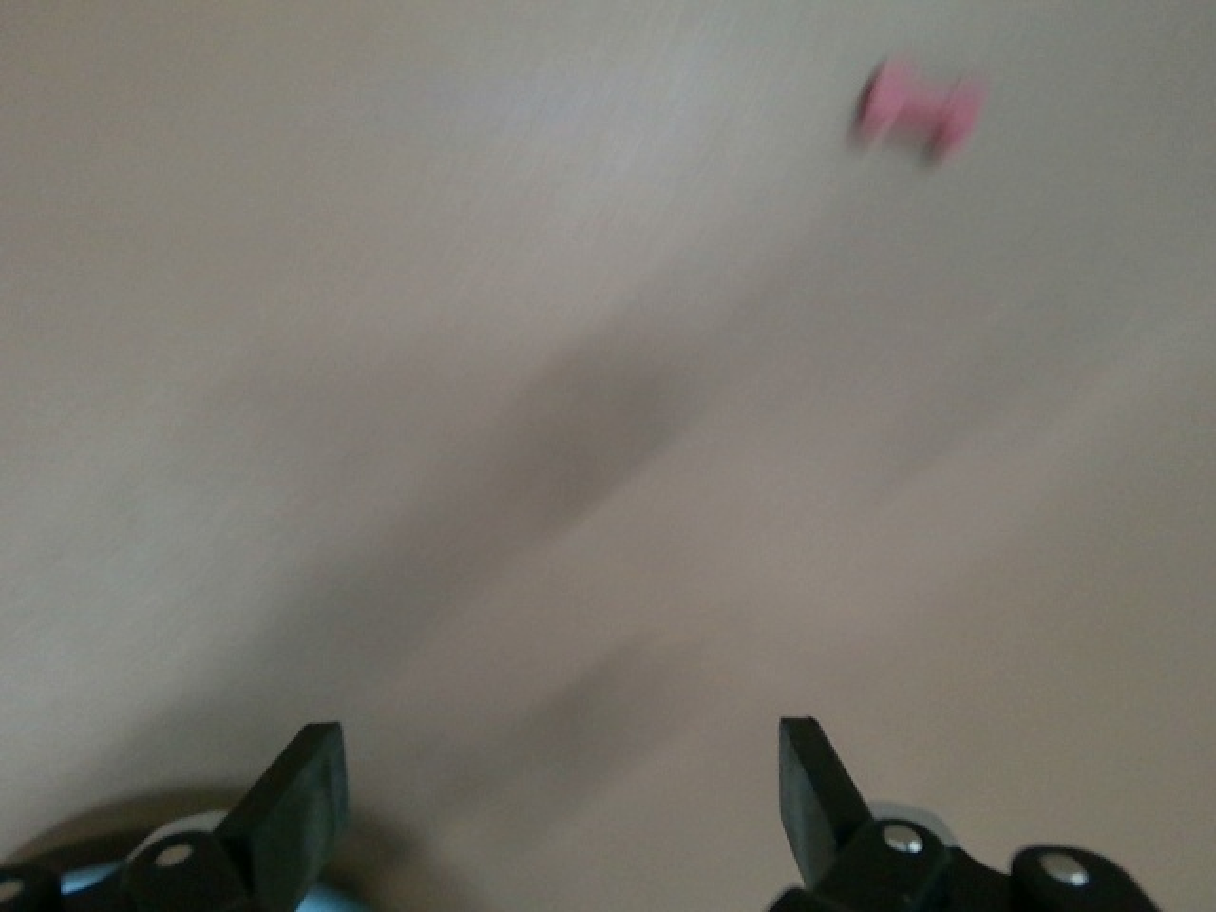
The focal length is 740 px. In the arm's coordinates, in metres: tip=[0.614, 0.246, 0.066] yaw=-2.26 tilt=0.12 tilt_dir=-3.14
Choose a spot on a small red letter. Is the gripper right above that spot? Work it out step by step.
Small red letter: pixel (918, 109)
Where the gripper would land: (558, 601)
Gap right in the image ≈ 0.107 m
Gap up in the image ≈ 0.147 m
Image right, in the arm's axes = (cos(yaw), sin(yaw)) = (cos(-2.26), sin(-2.26)) = (-0.636, -0.772)
Image up, in the arm's axes = (-sin(yaw), cos(yaw)) = (0.772, -0.636)
Move = gap right × image right + gap up × image up = 0.107 × (-0.636, -0.772) + 0.147 × (0.772, -0.636) = (0.045, -0.176) m
New position = tip + move = (0.614, 0.246) + (0.045, -0.176) = (0.659, 0.070) m
Distance to move = √(0.045² + (-0.176)²) = 0.182 m
Lined up (within 0.02 m)? 0.182 ≥ 0.02, so no
